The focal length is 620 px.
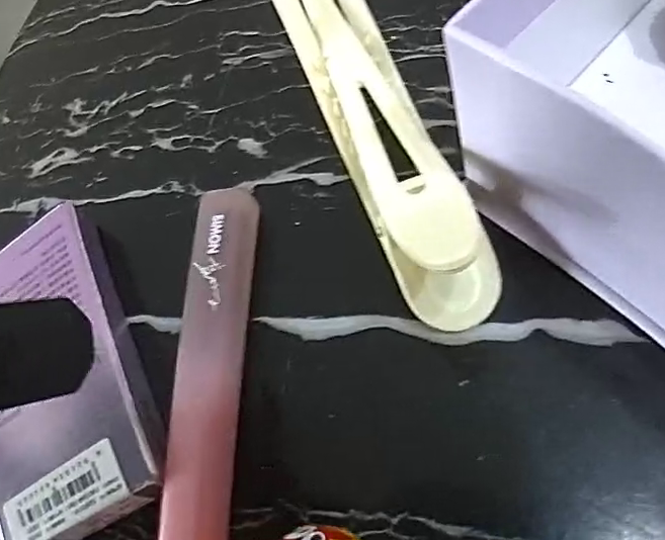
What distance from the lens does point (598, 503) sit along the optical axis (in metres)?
0.116

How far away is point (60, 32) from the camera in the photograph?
9.54 inches

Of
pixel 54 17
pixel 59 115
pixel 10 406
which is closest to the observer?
pixel 10 406

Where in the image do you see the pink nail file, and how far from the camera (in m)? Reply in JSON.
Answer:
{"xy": [204, 395], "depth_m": 0.137}

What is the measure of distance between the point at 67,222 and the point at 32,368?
0.256 ft

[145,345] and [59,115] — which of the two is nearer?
[145,345]

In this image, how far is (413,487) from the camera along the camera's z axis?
0.418ft

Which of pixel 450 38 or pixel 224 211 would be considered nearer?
pixel 450 38

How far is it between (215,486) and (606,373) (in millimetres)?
91

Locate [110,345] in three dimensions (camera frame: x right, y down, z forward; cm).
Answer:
(-5.4, 1.7, 14.5)

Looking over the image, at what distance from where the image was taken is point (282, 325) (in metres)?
0.152

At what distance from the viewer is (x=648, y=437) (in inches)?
4.69

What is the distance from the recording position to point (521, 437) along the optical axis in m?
0.126

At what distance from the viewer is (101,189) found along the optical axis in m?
0.190

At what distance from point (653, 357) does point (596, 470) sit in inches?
1.15

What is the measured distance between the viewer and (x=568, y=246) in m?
0.132

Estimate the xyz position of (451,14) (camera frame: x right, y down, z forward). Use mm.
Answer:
(37, -83, 185)

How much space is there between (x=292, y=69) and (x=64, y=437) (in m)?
0.126
